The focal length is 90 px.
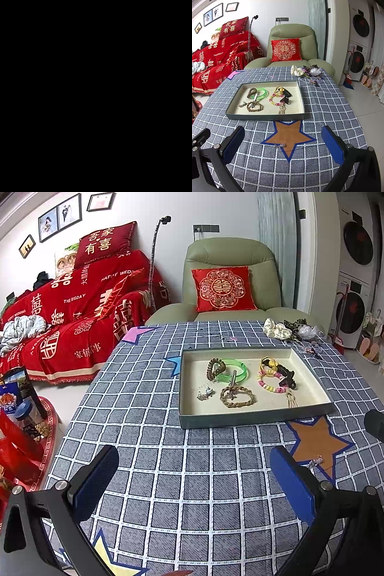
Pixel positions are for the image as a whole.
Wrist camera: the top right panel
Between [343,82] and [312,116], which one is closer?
[312,116]

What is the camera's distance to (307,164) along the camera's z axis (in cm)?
18.6

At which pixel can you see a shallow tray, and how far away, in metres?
[264, 116], 0.283 metres

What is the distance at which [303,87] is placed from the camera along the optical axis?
1.490ft

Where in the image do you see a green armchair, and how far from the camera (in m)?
(291, 44), 1.113 m

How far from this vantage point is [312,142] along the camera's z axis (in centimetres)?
23.5

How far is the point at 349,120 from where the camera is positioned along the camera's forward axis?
292 millimetres

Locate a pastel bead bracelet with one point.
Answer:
[274,99]

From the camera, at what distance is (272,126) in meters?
0.282

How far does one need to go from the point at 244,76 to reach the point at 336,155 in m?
0.646

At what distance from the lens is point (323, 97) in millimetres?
397

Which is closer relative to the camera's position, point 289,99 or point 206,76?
point 289,99

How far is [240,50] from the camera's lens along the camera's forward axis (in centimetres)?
102.3

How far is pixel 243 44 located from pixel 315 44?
1075 millimetres

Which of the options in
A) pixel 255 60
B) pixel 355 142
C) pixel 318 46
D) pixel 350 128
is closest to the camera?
pixel 355 142

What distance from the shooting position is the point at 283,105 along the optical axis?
13.91 inches

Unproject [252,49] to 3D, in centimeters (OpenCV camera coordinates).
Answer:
(-56.8, -78.3, 129.0)

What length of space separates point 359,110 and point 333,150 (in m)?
1.455

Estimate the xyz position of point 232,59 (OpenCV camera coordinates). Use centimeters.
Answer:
(-79.6, -54.5, 106.6)

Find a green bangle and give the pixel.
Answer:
(263, 92)

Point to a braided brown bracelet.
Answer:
[255,106]

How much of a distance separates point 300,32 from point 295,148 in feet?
4.905
